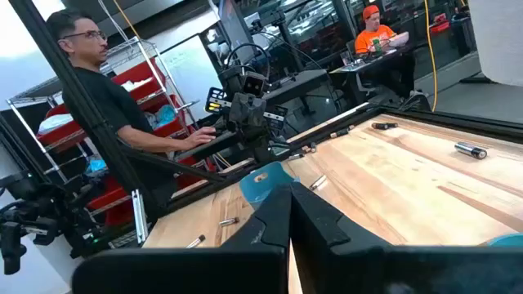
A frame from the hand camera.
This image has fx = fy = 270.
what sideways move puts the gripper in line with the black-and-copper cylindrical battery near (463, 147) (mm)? 302 to the right
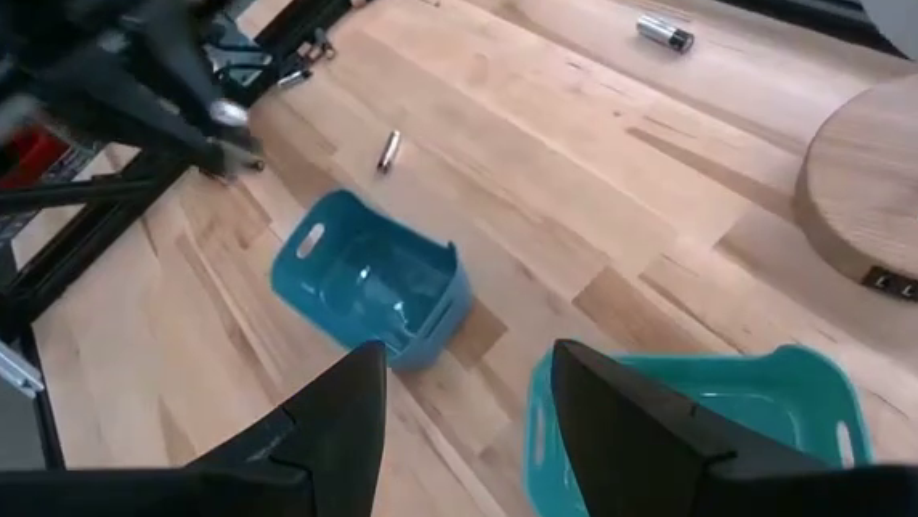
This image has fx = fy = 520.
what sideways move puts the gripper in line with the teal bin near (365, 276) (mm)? 67 to the left
